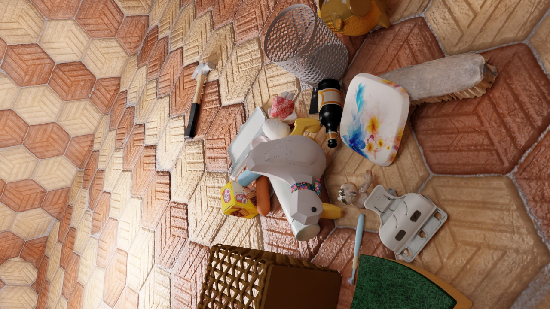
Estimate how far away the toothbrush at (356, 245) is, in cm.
86.7
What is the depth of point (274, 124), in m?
1.071
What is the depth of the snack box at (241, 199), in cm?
115.6
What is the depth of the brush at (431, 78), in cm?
82.8
